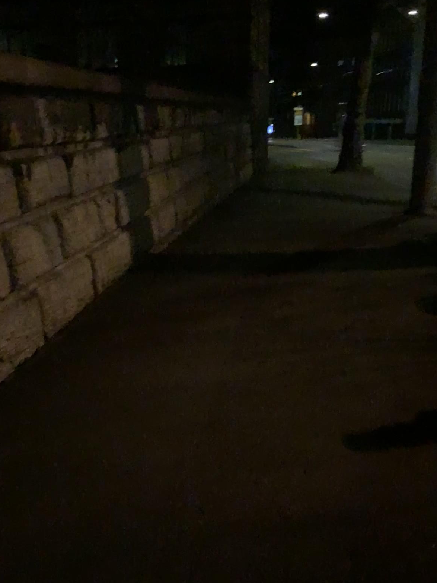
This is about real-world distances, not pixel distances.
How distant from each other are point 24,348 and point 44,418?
0.95m

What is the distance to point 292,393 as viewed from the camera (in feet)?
11.6

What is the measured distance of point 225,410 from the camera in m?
3.34

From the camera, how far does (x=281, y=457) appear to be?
283cm

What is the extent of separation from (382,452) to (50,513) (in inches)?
61.3

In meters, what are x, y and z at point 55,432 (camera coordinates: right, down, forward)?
(-0.85, 0.74, 3.08)

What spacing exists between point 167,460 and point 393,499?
1033 millimetres

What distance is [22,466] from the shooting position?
2.75 meters

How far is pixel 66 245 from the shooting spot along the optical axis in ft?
16.2

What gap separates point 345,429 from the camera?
310cm

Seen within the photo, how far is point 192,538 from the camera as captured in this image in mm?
2245

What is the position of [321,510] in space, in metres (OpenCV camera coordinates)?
(0.42, 0.90, 2.42)

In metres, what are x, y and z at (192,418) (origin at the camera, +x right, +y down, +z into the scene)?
(-0.14, 0.70, 3.25)

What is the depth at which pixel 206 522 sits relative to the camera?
2.35m

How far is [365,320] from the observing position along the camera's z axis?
16.0 feet

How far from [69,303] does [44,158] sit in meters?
1.17
